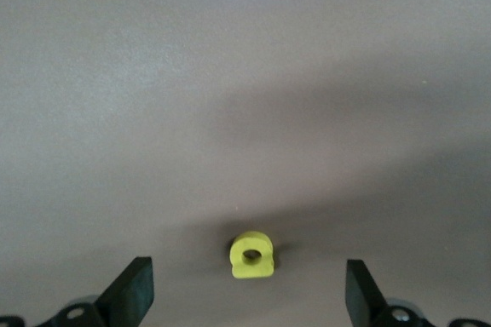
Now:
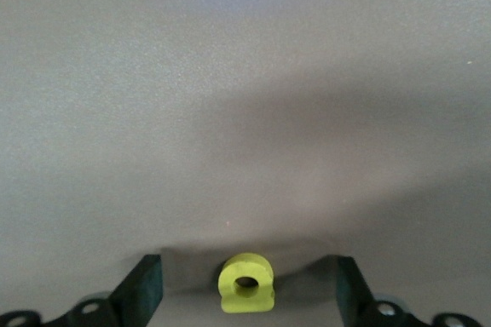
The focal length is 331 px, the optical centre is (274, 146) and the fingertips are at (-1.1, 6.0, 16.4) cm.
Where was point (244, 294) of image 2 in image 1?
[250, 262]
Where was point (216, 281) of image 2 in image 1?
[228, 253]
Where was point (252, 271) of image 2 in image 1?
[256, 245]
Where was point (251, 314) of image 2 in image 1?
[255, 279]
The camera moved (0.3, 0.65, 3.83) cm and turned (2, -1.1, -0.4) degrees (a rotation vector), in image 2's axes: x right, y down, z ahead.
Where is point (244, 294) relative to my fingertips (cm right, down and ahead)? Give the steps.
Match in image 1: (250, 262)
Lens distortion: small
Corrected for the turn = (250, 262) rotated by (-2, 1.1, 0.4) degrees = (255, 275)
Shift in y = 275 - 294 = -19 px
Pixels from centre = 275 - 146 = 129 px
Depth = (focal length × move down - pixels from centre × move ahead) / shift = (331 × 0.65 - 129 × 3.83) / (-19) = (215.15 - 494.07) / (-19) = -278.92 / (-19) = 14.7 cm
Right of the camera = (x - centre x) × depth / focal length = (244 - 274) × 14.7 / 331 = -1.3 cm
Down from the camera = (y - centre y) × depth / focal length = (294 - 146) × 14.7 / 331 = 6.6 cm
Offset = (right, down, depth) - fingertips = (-1.3, 6.6, 14.7) - (-1.1, 6.0, 16.4) = (-0.2, 0.6, -1.7) cm
If I closed now, would that point be between the fingertips? yes
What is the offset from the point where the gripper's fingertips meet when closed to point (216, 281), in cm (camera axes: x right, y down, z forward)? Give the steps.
Match in image 1: (228, 253)
Lens distortion: small
Corrected for the turn = (228, 253) rotated by (-2, 1.1, 0.4) degrees = (233, 265)
Shift in x = 233 - 216 = 17 px
Pixels from centre = 233 - 274 = -41 px
Depth = (focal length × move right - pixels from centre × move ahead) / shift = (331 × 0.3 - (-41) × 3.83) / 17 = (99.3 - (-157.03)) / 17 = 256.33 / 17 = 15.1 cm
Right of the camera = (x - centre x) × depth / focal length = (216 - 274) × 15.1 / 331 = -2.6 cm
Down from the camera = (y - centre y) × depth / focal length = (281 - 146) × 15.1 / 331 = 6.2 cm
Offset = (right, down, depth) - fingertips = (-2.6, 6.2, 15.1) - (-1.1, 6.0, 16.4) = (-1.5, 0.2, -1.3) cm
If I closed now, would that point be between the fingertips? yes
